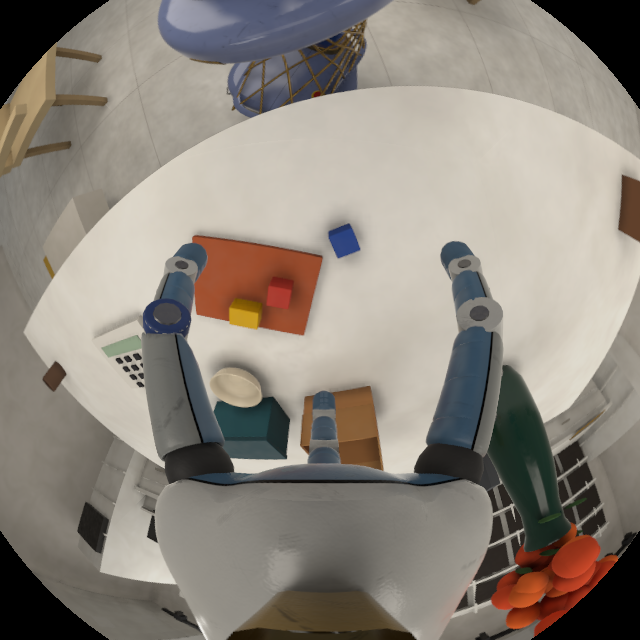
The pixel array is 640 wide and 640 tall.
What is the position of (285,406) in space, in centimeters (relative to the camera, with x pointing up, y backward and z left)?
(-23.9, -60.3, 9.5)

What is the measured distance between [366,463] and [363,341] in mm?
349

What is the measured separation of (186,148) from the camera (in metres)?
0.780

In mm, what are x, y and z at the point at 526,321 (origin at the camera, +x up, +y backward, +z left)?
(-4, -424, -529)

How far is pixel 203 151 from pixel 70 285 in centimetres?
56.6

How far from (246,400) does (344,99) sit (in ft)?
2.111

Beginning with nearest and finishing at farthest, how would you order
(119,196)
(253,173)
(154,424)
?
(154,424)
(253,173)
(119,196)

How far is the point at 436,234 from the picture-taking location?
326 mm

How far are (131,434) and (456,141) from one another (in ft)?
5.943

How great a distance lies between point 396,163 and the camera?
0.266 metres

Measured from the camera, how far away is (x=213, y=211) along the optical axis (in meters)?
0.310

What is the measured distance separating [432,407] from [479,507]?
709 millimetres

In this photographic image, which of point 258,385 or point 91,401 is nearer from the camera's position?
point 258,385

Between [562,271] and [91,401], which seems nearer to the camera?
[562,271]

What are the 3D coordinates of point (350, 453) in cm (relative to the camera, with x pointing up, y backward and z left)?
(-37.1, -56.5, -8.5)

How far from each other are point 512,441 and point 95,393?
1604mm

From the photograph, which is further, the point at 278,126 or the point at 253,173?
the point at 253,173

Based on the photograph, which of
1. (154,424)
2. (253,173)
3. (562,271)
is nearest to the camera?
(154,424)

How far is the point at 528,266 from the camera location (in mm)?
341

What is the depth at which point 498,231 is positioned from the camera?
30.9 cm

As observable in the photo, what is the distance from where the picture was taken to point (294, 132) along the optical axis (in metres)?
0.244

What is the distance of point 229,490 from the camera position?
0.030m

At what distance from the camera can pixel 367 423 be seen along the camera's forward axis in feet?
1.504
